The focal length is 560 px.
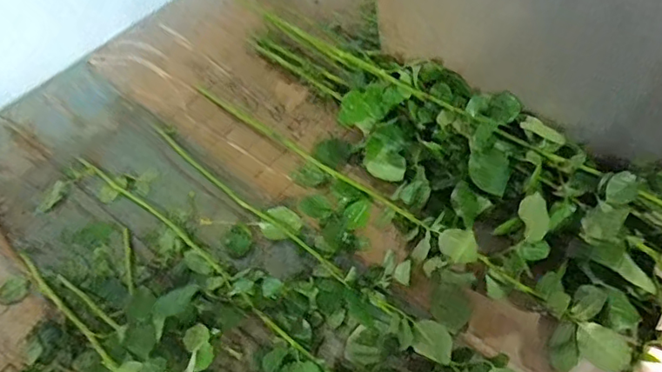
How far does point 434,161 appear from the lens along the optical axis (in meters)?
0.732

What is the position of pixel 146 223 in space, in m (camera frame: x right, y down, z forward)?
(-0.246, 0.051, 0.756)

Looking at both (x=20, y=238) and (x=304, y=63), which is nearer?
(x=20, y=238)

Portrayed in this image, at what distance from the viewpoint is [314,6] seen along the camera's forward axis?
1004mm

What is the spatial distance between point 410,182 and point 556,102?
19.8cm

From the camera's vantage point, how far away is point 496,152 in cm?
64.7

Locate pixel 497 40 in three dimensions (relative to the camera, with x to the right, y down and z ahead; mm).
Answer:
(185, -162, 617)

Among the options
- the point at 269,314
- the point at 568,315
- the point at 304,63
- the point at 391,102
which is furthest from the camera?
the point at 304,63

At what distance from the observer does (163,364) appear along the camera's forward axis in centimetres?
61.2

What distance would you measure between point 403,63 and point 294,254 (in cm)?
29.3

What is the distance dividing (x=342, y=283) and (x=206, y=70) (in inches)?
18.04

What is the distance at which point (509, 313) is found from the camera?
0.624m

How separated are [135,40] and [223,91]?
21.6 centimetres

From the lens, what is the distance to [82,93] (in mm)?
919

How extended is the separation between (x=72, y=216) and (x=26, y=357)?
19.6cm

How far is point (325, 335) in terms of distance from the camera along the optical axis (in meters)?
0.638

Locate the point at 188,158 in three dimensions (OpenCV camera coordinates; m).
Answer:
(-0.205, -0.039, 0.816)

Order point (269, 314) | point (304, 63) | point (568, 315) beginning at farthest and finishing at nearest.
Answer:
1. point (304, 63)
2. point (269, 314)
3. point (568, 315)

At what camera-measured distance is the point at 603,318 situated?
56.6cm

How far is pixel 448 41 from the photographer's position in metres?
0.671

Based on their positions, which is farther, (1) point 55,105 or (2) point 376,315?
(1) point 55,105

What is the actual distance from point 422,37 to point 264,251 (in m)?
0.336

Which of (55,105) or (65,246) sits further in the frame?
(55,105)
